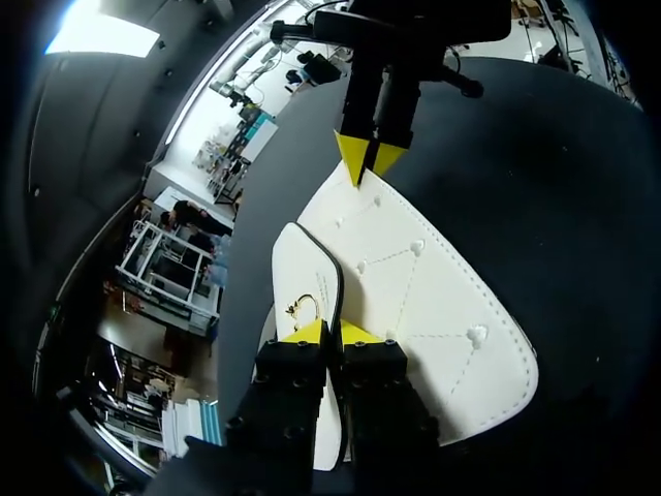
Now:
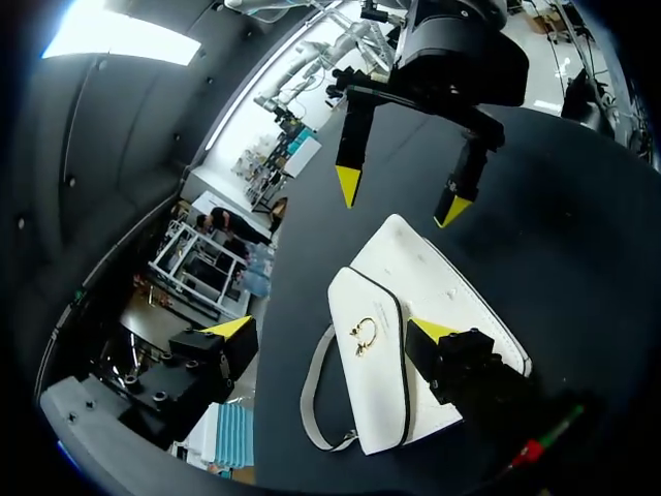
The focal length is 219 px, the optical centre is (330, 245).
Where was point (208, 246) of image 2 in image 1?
[173, 243]
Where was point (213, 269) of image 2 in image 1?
[180, 266]
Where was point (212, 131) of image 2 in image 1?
[172, 124]
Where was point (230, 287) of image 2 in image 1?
[200, 284]
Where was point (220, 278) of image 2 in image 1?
[188, 275]
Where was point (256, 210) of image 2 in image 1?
[219, 202]
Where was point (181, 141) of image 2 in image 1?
[141, 137]
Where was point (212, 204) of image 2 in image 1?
[174, 199]
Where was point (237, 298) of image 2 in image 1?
[207, 294]
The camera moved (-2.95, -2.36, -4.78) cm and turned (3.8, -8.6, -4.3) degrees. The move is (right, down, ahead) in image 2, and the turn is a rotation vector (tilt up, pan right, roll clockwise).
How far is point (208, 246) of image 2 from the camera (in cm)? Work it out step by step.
Same point in image 1: (173, 243)
Lens distortion: too large to triangulate
Depth by eye: about 390.4 cm
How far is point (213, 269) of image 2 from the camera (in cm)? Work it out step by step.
Same point in image 1: (180, 266)
Lens distortion: too large to triangulate
Depth by eye: about 349.8 cm
